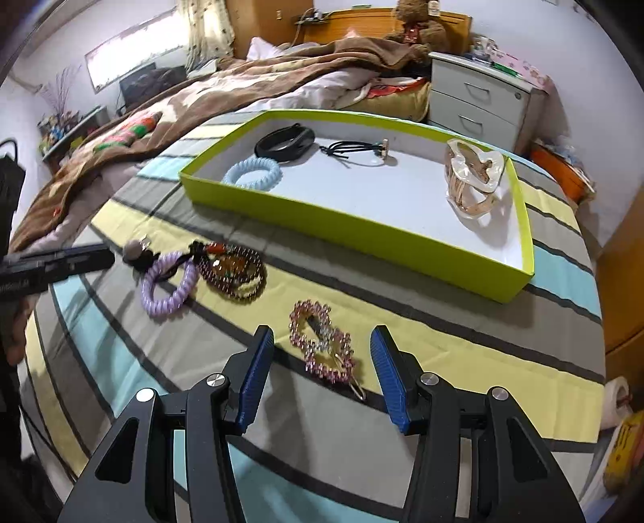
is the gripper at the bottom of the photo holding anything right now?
no, nothing

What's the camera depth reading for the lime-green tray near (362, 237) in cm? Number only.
14.0

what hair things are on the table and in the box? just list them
purple coil hair tie, brown beaded hair tie, pink sparkly clip, light blue coil hair tie, black hair tie, beige and white claw clip

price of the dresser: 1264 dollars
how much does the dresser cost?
the dresser costs 1264 dollars.

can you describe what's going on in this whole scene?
a black gripper with blue tips reaches over a striped cloth in what looks like a bedroom. some hair accessories lie on the cloth and a few more sit in a shallow box with a white inside. behind it there's an unmade bed, a teddy bear and a grey chest of drawers.

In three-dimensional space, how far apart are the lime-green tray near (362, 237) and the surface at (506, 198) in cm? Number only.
14.8

